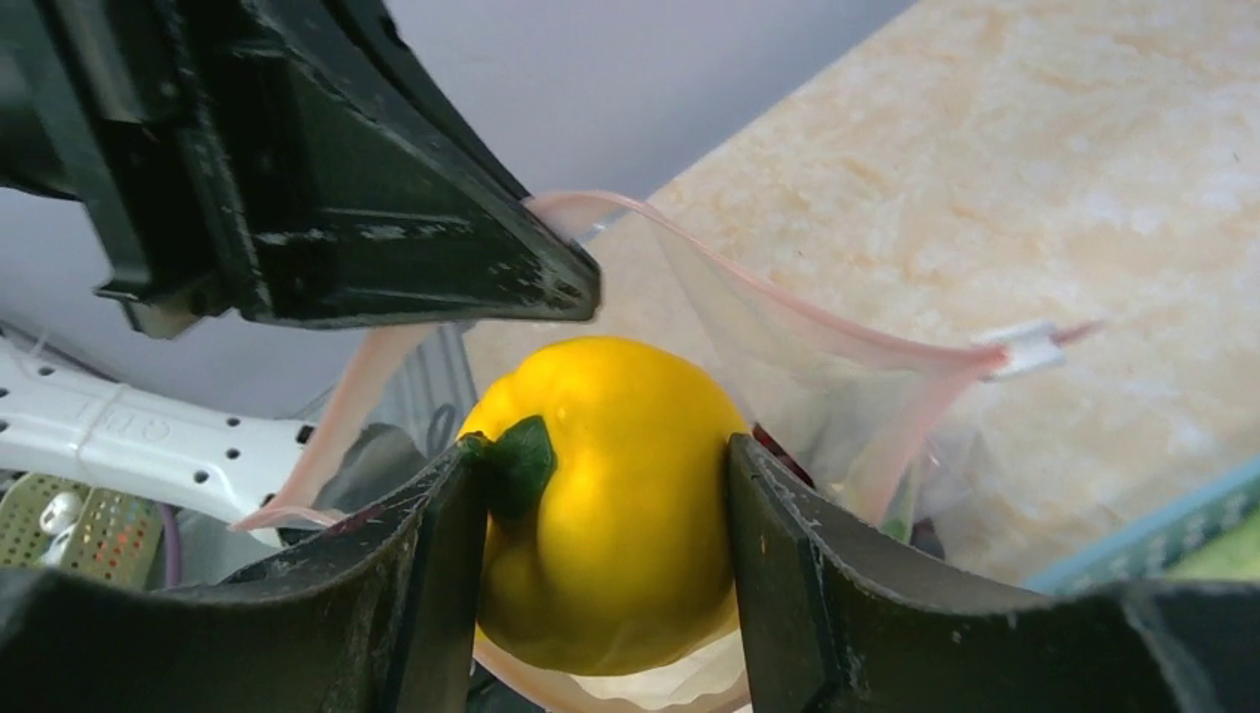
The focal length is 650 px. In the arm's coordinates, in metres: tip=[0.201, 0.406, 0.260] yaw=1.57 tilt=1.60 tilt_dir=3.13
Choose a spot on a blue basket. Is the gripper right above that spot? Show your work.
Blue basket: at (1179, 528)
Where the gripper would land: (613, 449)
Gap right in the picture ≈ 0.139 m
Gap up in the picture ≈ 0.021 m, after correcting for the viewing angle (in raw pixels, the point is below the landing spot)
Picture right, in the arm's axes = (cos(yaw), sin(yaw)) = (cos(1.57), sin(1.57)) = (0.001, 1.000)
Picture up, in the arm's axes = (-sin(yaw), cos(yaw)) = (-1.000, 0.001)
Move = gap right × picture right + gap up × picture up = 0.139 × (0.001, 1.000) + 0.021 × (-1.000, 0.001) = (-0.021, 0.139) m
Target = tip + move = (0.201, 0.406) + (-0.021, 0.139) = (0.180, 0.545) m
Distance to move = √((-0.021)² + 0.139²) = 0.141 m
Lined up (within 0.02 m)? 0.141 ≥ 0.02, so no
